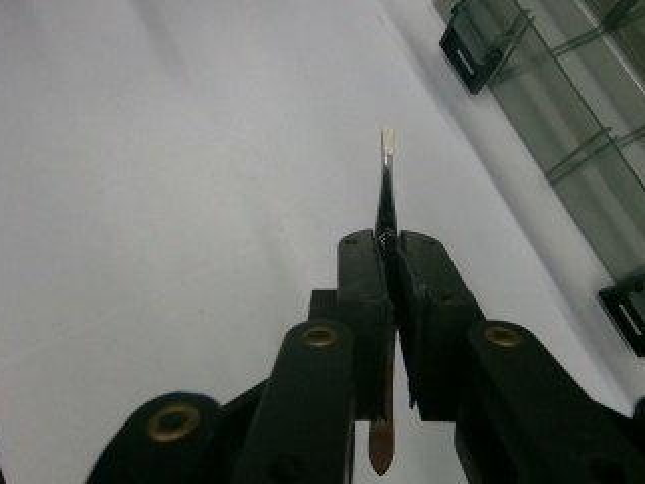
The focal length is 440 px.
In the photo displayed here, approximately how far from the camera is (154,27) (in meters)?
0.19

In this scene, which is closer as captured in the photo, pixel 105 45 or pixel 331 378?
pixel 331 378

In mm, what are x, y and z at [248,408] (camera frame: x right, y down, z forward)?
(-11, 24, 65)

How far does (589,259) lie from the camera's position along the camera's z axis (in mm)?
164

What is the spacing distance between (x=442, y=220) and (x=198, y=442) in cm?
13.6

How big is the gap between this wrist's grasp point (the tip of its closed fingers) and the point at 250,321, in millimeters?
70

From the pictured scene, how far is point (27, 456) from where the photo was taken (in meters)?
0.16

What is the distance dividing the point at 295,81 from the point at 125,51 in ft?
0.24

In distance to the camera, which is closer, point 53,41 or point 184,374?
point 184,374

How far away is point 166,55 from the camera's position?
189 millimetres

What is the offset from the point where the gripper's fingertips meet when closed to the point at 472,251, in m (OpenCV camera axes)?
(0.042, -0.003, 0.055)

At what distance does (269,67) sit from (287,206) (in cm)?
6.2

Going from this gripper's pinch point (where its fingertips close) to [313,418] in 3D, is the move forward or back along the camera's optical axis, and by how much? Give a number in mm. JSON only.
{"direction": "back", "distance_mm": 58}

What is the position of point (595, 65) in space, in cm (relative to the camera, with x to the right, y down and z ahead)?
(11.9, -7.7, 18.2)

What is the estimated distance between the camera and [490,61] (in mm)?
159

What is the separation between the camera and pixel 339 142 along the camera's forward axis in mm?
178

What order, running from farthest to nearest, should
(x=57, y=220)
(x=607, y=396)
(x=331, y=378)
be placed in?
(x=57, y=220)
(x=607, y=396)
(x=331, y=378)

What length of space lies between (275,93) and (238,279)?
7.9 cm

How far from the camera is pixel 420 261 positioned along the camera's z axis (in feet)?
0.29

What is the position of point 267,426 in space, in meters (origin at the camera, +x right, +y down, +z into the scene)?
(-0.006, 0.022, 0.052)

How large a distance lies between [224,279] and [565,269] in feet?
0.43

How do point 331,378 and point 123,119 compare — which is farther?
point 123,119

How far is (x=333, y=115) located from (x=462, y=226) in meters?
0.07

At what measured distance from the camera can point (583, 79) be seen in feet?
0.59

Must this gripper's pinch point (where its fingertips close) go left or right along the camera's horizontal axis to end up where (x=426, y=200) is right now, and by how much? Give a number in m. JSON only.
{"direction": "right", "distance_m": 0.025}

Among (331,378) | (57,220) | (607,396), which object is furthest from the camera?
(57,220)

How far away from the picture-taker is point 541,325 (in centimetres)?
16.0
